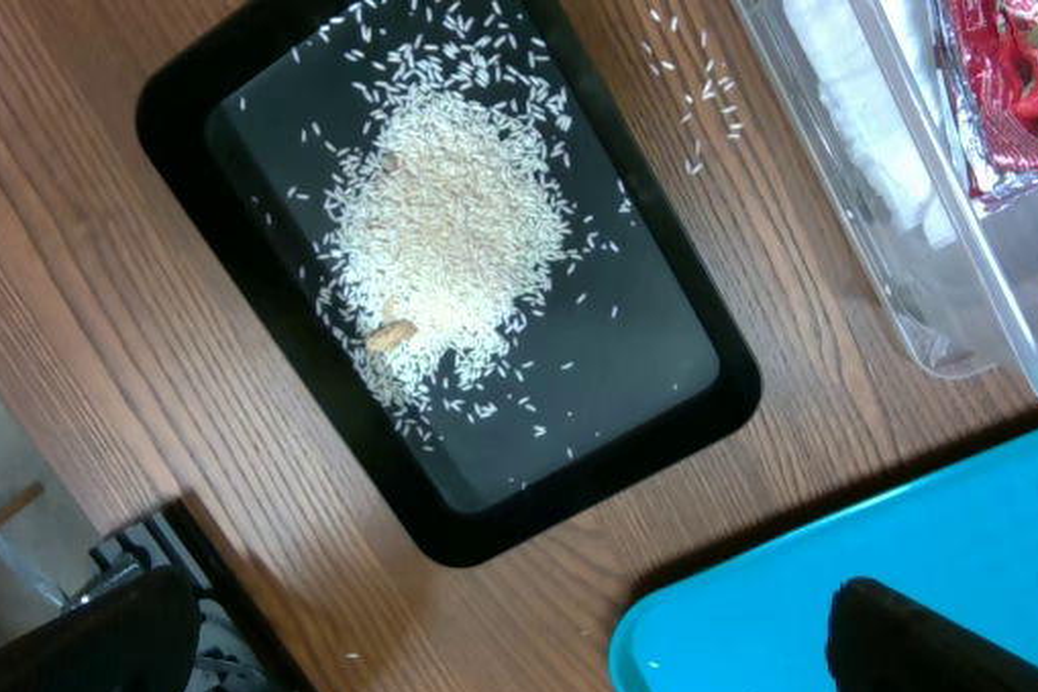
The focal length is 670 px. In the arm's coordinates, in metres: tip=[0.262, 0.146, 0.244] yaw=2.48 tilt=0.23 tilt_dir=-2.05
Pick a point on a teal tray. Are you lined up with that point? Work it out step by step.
Teal tray: at (1018, 539)
Where the gripper would land: (535, 322)
Gap right in the picture: about 0.260 m
Gap up in the picture: about -0.113 m
Picture right, in the arm's axes = (cos(yaw), sin(yaw)) = (cos(2.48), sin(2.48)) = (-0.789, 0.614)
Picture up, in the arm's axes = (-sin(yaw), cos(yaw)) = (-0.614, -0.789)
Move = gap right * picture right + gap up * picture up = 0.260 * (-0.789, 0.614) + (-0.113) * (-0.614, -0.789) = (-0.136, 0.249) m
Target = tip + move = (0.262, 0.146) + (-0.136, 0.249) = (0.126, 0.395) m
Length of the move = sqrt((-0.136)^2 + 0.249^2) = 0.284 m
Lined up (within 0.02 m)? 0.284 >= 0.02, so no
